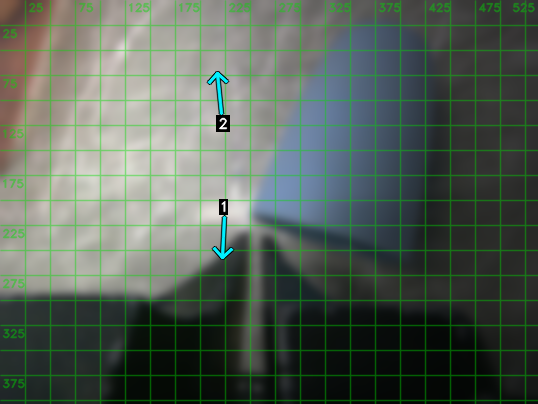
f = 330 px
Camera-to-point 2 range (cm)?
Point 2 sits about 25 centimetres away.

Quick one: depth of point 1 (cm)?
About 11 centimetres.

